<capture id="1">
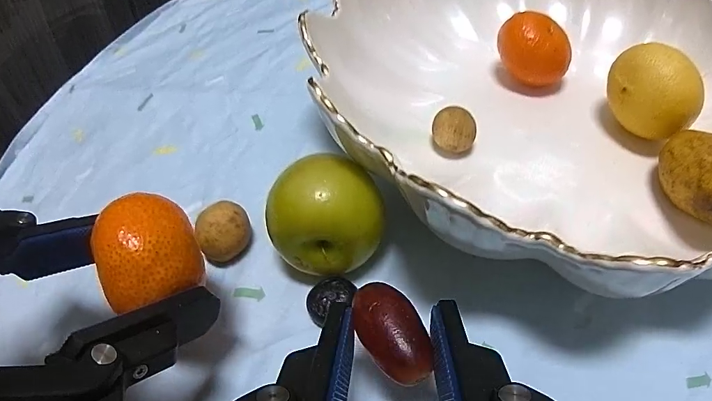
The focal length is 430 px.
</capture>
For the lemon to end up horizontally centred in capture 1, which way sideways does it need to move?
Left.
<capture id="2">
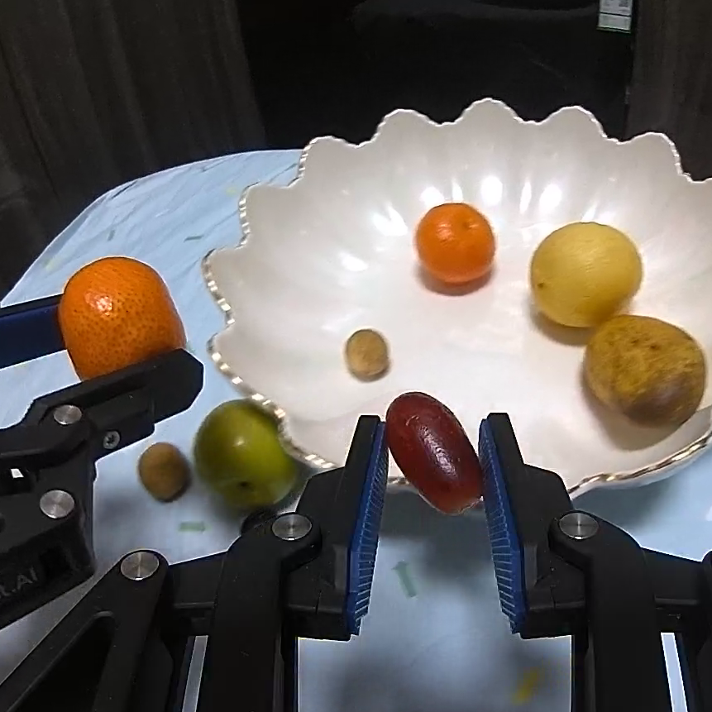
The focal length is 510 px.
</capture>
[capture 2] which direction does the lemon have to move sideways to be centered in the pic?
Left.
